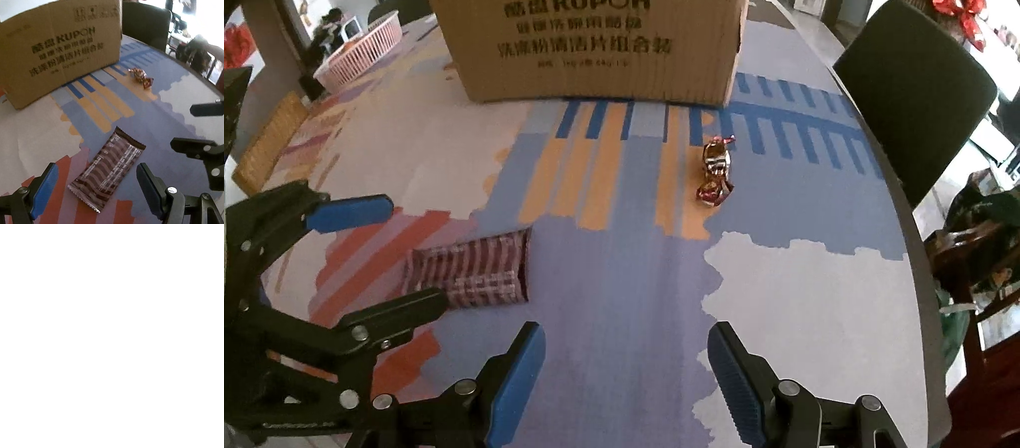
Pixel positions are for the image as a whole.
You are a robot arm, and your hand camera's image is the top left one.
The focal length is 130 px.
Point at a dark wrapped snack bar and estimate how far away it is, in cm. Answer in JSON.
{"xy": [108, 171], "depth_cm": 13.6}
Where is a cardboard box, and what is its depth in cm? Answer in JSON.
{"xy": [56, 50], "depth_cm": 15.7}
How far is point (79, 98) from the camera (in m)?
0.203
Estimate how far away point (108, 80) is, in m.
0.222
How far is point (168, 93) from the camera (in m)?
0.202
